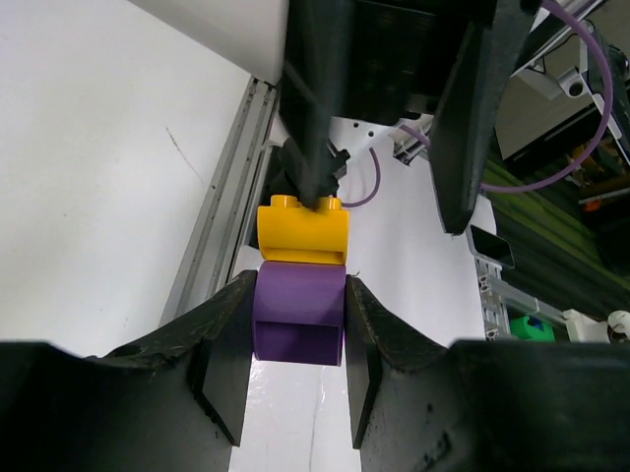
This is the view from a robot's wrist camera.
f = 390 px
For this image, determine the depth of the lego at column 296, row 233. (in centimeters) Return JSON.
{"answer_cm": 13.6}
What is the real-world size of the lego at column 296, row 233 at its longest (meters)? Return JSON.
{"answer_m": 0.031}
